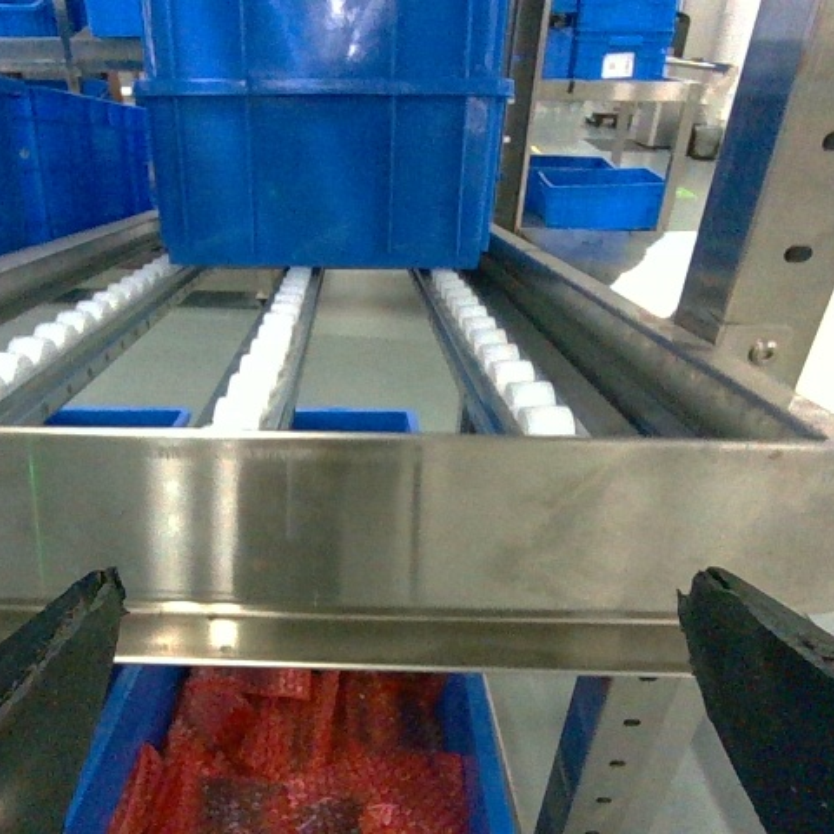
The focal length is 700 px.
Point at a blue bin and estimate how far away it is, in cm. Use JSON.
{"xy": [320, 139], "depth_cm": 63.7}
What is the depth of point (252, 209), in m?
0.67
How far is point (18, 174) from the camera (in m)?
0.69
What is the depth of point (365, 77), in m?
0.61
